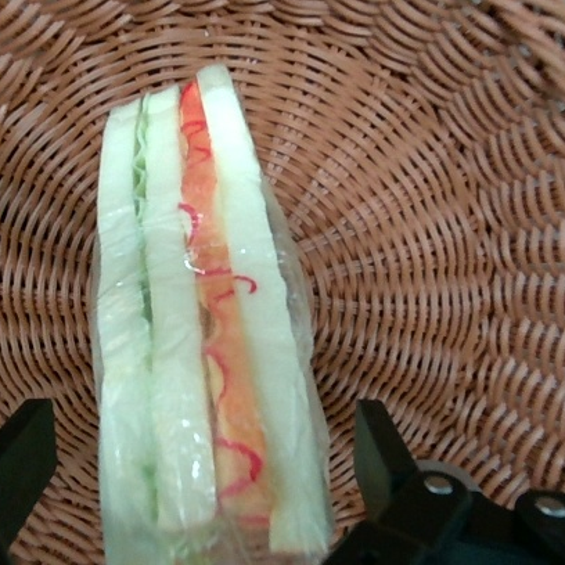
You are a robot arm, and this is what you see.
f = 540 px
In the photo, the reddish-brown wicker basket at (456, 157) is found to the right of the gripper.
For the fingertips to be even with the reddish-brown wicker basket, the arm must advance 5.9 centimetres.
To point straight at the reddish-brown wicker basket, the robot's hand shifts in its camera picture up.
